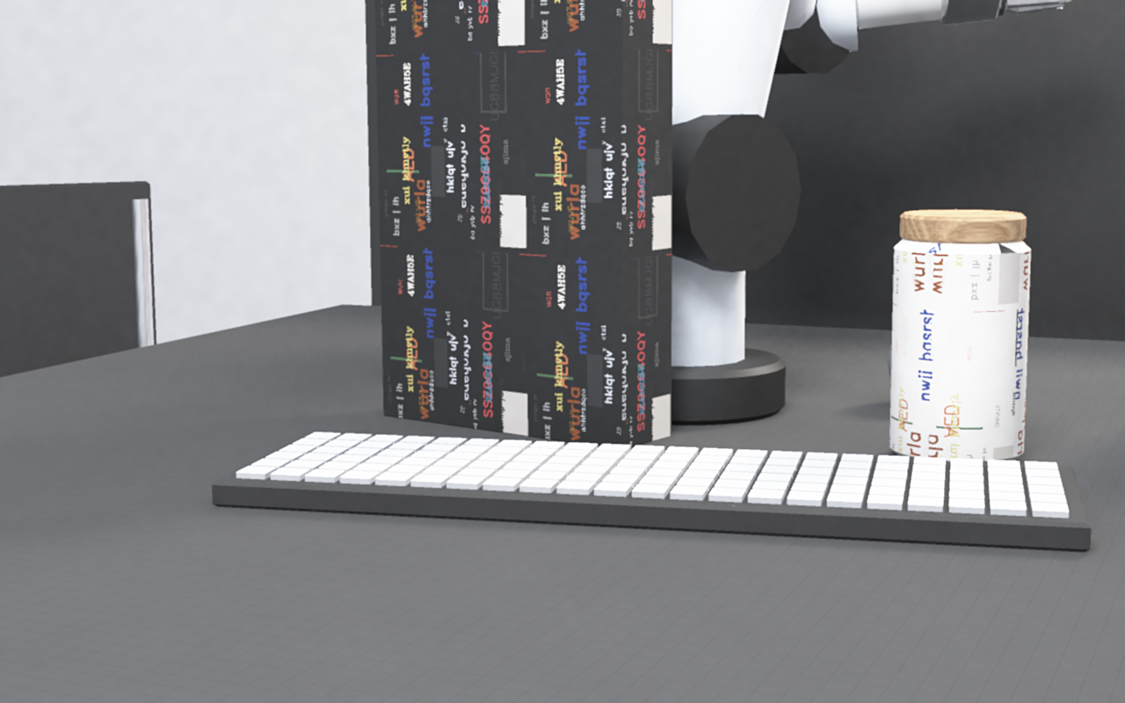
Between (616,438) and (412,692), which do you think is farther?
(616,438)

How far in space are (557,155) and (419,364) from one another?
0.178 metres

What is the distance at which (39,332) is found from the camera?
9.259ft

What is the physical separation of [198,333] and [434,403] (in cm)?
390.7

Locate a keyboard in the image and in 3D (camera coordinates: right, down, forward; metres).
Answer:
(672, 489), at (0.054, 0.068, 0.836)

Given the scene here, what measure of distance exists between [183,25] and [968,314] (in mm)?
4133

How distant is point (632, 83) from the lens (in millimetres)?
992

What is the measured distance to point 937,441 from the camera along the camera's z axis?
3.130 ft

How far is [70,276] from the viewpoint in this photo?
2840 mm

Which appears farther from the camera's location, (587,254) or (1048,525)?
(587,254)

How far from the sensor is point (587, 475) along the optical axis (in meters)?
0.869

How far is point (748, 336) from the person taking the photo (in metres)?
1.511

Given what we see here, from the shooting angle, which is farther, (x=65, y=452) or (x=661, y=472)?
(x=65, y=452)

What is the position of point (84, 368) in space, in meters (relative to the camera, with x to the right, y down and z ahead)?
(-0.378, 0.014, 1.344)

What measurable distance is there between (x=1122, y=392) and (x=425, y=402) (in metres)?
0.499

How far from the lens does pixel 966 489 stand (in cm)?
83.5

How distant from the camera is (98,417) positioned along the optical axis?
113.1cm

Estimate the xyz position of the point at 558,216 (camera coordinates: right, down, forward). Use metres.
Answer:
(-0.002, -0.081, 1.023)
